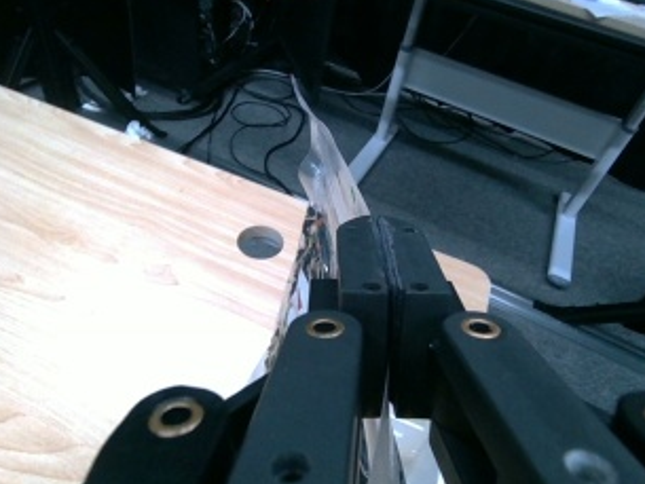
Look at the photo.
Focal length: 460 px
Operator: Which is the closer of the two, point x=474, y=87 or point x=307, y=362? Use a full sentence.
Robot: When point x=474, y=87 and point x=307, y=362 are compared by distance to the camera, the closer is point x=307, y=362.
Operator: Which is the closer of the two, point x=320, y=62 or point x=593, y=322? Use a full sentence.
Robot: When point x=320, y=62 and point x=593, y=322 are compared by distance to the camera, the closer is point x=593, y=322.
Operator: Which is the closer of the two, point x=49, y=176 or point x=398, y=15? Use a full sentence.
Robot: When point x=49, y=176 and point x=398, y=15 are compared by distance to the camera, the closer is point x=49, y=176.
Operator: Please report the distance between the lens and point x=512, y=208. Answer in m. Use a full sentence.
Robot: Point x=512, y=208 sits 1.55 m from the camera.
